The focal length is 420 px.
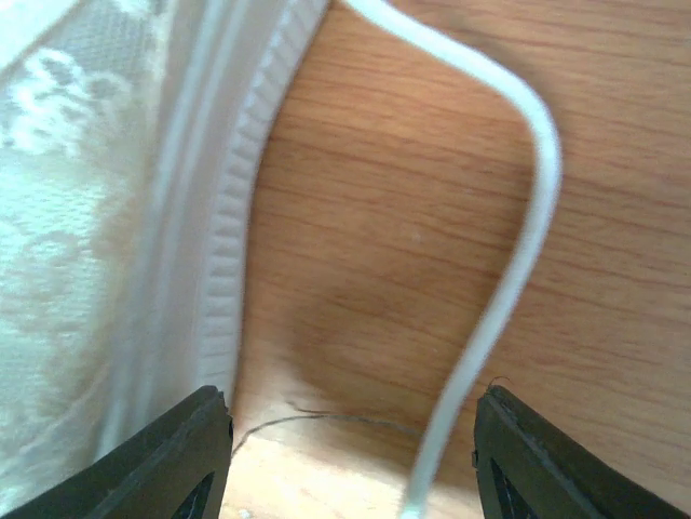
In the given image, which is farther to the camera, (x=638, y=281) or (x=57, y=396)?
(x=638, y=281)

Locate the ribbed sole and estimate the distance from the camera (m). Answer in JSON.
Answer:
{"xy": [232, 227], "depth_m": 0.112}

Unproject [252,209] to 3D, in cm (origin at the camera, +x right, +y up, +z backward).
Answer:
(-2.7, 1.4, -12.0)

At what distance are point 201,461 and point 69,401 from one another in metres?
0.026

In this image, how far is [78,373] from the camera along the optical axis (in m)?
0.075

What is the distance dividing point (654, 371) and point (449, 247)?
0.055m

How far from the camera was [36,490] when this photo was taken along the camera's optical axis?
0.232ft

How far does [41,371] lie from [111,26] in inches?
2.40

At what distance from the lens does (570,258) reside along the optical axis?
101 millimetres

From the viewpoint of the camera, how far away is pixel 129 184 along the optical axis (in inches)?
3.06

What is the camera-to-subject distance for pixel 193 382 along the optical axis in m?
0.104

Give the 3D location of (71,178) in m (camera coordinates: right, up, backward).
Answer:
(-0.048, 0.014, -0.073)

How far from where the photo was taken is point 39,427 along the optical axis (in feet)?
0.236

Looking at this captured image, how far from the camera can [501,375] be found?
10.5 centimetres

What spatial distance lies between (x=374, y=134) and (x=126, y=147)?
0.198ft

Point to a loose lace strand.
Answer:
[516, 270]

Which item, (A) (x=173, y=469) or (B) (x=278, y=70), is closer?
(A) (x=173, y=469)

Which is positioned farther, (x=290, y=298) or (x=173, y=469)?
(x=290, y=298)

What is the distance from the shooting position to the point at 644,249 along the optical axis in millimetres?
97
